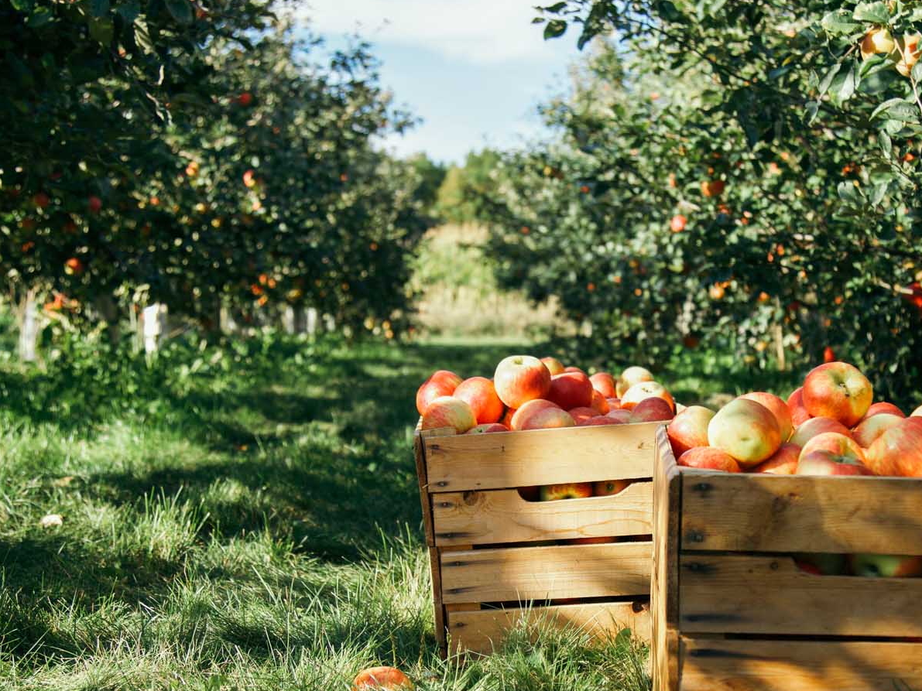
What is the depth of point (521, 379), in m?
2.996
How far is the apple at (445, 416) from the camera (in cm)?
285.9
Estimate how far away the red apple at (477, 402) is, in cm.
299.2
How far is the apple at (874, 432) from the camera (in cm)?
238.1
